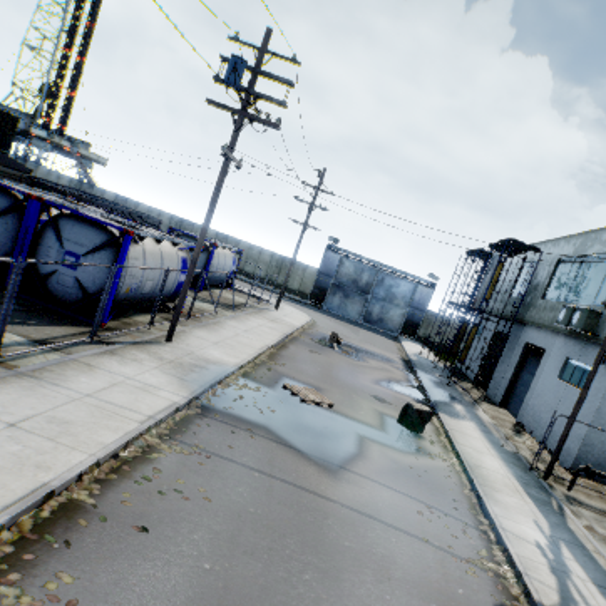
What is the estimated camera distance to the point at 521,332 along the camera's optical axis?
99.7ft

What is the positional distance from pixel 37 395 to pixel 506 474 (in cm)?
1299

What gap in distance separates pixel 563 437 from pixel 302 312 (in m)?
26.8

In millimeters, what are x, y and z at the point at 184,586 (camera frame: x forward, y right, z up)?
(6408, -1438, -3515)

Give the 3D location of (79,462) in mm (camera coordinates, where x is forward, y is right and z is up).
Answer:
(8148, -3362, -2463)

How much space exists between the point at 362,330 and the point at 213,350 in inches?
1159

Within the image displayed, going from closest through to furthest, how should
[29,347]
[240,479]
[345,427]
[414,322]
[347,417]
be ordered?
1. [240,479]
2. [29,347]
3. [345,427]
4. [347,417]
5. [414,322]

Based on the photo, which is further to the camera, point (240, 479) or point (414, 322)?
point (414, 322)

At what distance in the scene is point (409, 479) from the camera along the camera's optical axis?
12943 millimetres

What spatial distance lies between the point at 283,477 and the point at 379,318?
4411cm

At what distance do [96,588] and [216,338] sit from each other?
14.8 m

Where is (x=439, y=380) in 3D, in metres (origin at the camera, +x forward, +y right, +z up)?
(31.03, 8.16, -4.74)

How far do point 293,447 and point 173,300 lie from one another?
11957 mm

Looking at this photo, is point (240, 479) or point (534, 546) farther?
point (534, 546)

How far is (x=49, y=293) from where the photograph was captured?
55.1 ft

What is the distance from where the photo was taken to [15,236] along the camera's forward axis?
16835 millimetres

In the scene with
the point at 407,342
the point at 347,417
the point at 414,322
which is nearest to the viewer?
the point at 347,417

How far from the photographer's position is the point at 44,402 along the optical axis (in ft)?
32.4

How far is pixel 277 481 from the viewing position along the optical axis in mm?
10289

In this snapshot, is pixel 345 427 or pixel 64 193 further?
pixel 64 193

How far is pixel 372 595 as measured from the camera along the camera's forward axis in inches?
295

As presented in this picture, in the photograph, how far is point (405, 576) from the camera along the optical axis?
8302 mm

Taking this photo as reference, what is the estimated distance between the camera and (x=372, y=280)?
53888mm
